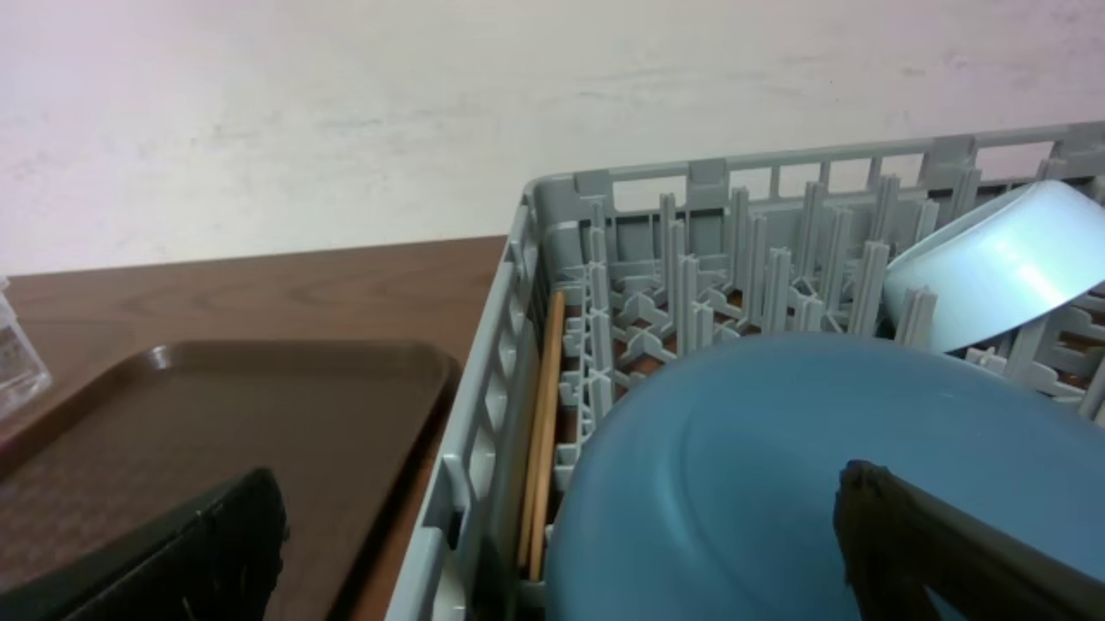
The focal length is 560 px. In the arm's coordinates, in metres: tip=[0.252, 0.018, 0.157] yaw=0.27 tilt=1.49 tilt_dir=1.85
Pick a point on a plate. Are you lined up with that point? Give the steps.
Plate: at (779, 466)
Where the gripper would land, going straight down: below the picture
Gap right in the picture: about 0.060 m
Gap up in the picture: about 0.052 m
Picture right, in the arm's axes = (cos(yaw), sin(yaw)) = (cos(0.27), sin(0.27)) = (0.964, 0.267)
Picture up, in the arm's axes = (-sin(yaw), cos(yaw)) = (-0.267, 0.964)
Move = gap right * picture right + gap up * picture up = 0.060 * (0.964, 0.267) + 0.052 * (-0.267, 0.964) = (0.044, 0.066) m
Goal = tip + move = (0.252, 0.018) + (0.044, 0.066) = (0.296, 0.084) m
Length of the move = sqrt(0.044^2 + 0.066^2) = 0.079 m
Lined up (within 0.02 m)? 0.079 >= 0.02, so no
